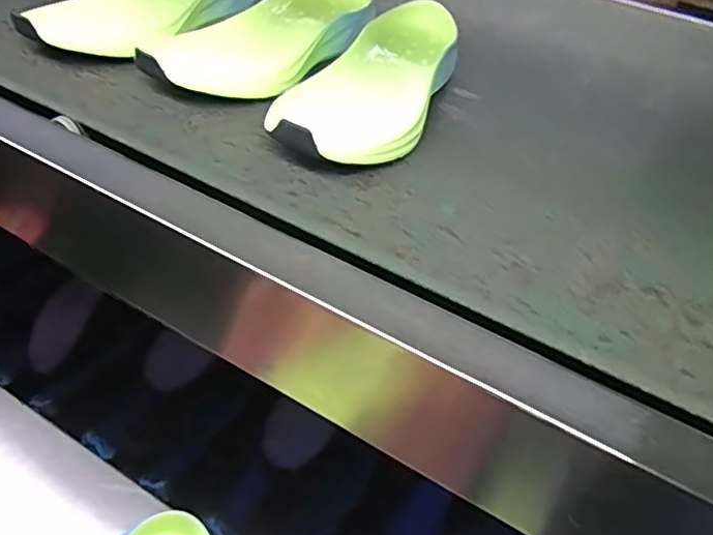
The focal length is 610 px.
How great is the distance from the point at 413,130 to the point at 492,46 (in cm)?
27.5

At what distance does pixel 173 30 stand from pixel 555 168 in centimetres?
35.8

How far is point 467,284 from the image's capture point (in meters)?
0.391

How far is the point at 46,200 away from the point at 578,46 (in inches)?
26.72

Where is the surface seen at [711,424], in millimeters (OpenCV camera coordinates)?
(183, 82, 350)

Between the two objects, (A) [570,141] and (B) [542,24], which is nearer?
(A) [570,141]

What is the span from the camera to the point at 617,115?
0.619 meters

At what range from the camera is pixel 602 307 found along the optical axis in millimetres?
402

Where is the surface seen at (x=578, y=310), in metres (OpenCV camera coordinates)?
(0.133, 0.026, 0.394)

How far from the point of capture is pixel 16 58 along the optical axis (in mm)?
488

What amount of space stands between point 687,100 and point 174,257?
2.084 ft

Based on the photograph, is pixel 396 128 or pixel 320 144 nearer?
pixel 320 144

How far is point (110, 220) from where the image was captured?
0.798m

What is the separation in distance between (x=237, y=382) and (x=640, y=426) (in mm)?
547

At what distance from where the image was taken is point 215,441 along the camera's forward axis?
76.0cm

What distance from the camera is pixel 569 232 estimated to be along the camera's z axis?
17.68 inches

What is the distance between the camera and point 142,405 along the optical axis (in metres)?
0.773

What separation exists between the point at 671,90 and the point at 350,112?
1.321 feet

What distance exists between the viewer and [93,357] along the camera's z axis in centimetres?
82.8

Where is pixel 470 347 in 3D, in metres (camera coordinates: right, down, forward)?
(0.060, 0.043, 0.340)

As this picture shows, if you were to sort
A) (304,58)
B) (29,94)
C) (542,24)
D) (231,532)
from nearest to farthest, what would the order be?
(29,94)
(304,58)
(231,532)
(542,24)

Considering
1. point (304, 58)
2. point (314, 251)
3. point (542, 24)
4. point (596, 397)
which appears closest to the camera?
point (596, 397)

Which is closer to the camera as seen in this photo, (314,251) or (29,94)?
(314,251)
